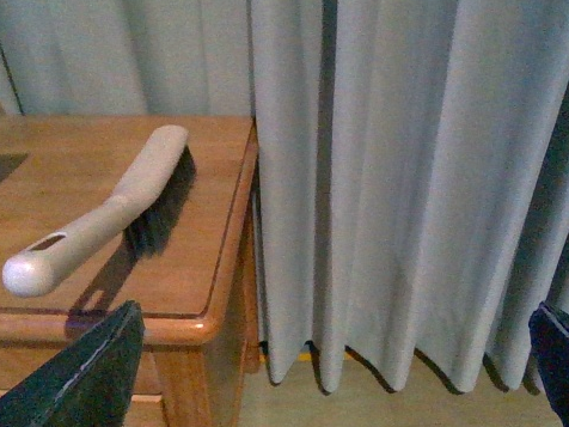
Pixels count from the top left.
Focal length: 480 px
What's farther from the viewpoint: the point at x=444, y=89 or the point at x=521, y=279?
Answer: point at x=521, y=279
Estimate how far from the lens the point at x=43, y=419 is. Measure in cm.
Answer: 6.8
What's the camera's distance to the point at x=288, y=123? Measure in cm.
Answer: 63.8
